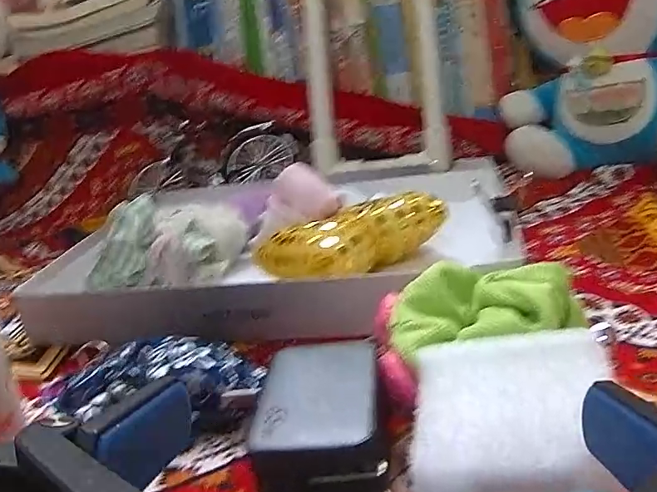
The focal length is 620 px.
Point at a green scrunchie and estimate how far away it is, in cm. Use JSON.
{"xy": [483, 304], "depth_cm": 22.7}
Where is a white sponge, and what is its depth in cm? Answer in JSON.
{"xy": [504, 420], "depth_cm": 16.4}
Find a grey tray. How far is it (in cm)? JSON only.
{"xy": [200, 308], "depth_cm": 30.9}
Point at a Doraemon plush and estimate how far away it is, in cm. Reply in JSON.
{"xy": [608, 46], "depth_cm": 49.2}
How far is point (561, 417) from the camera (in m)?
0.16
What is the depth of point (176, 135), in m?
0.61
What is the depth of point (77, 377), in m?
0.23
